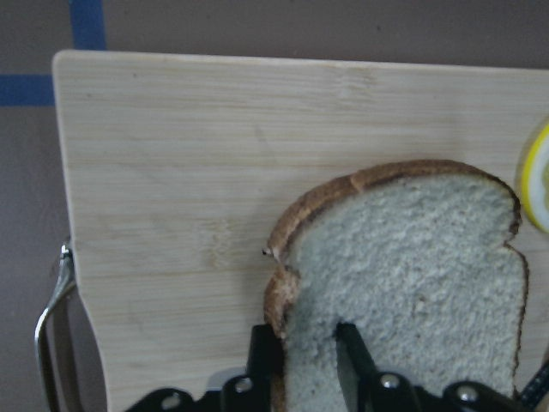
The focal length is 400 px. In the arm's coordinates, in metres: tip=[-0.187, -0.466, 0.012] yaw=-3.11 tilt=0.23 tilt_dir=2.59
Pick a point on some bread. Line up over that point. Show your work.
Bread: at (412, 275)
Where the gripper would land: (305, 349)
Gap right in the image ≈ 0.035 m
Gap up in the image ≈ 0.035 m
Image right, in the arm's axes = (cos(yaw), sin(yaw)) = (cos(-3.11), sin(-3.11)) = (-1.000, -0.032)
Image up, in the arm's axes = (-sin(yaw), cos(yaw)) = (0.032, -1.000)
Move = gap right × image right + gap up × image up = 0.035 × (-1.000, -0.032) + 0.035 × (0.032, -1.000) = (-0.034, -0.036) m
New position = tip + move = (-0.187, -0.466) + (-0.034, -0.036) = (-0.221, -0.502) m
Distance to move = √((-0.034)² + (-0.036)²) = 0.050 m
Lined up to begin with (within 0.02 m)? 0.050 ≥ 0.02, so no
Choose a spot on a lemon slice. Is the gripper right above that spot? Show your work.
Lemon slice: at (535, 179)
Where the gripper would land: (305, 349)
Gap right in the image ≈ 0.096 m
Gap up in the image ≈ 0.064 m
Image right, in the arm's axes = (cos(yaw), sin(yaw)) = (cos(-3.11), sin(-3.11)) = (-1.000, -0.032)
Image up, in the arm's axes = (-sin(yaw), cos(yaw)) = (0.032, -1.000)
Move = gap right × image right + gap up × image up = 0.096 × (-1.000, -0.032) + 0.064 × (0.032, -1.000) = (-0.094, -0.067) m
New position = tip + move = (-0.187, -0.466) + (-0.094, -0.067) = (-0.281, -0.533) m
Distance to move = √((-0.094)² + (-0.067)²) = 0.115 m
Lined up (within 0.02 m)? 0.115 ≥ 0.02, so no
